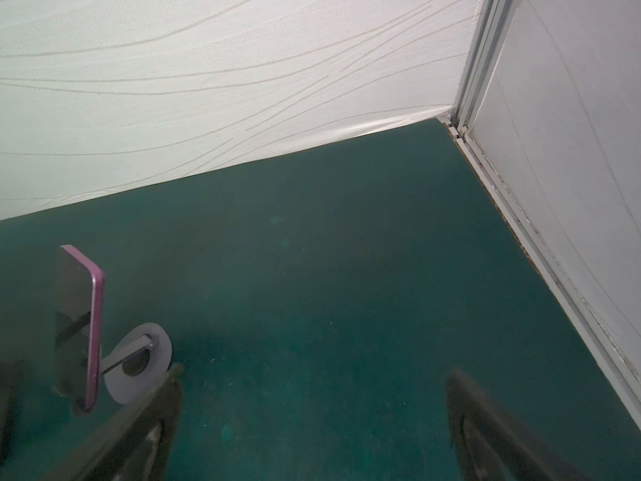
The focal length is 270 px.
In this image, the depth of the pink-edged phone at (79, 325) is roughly 0.249 m.
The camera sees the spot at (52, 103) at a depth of 0.359 m.
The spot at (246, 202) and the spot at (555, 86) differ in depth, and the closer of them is the spot at (555, 86).
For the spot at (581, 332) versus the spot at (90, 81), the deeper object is the spot at (90, 81).
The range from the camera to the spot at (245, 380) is 0.306 m.
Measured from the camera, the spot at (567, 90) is 0.301 m away.
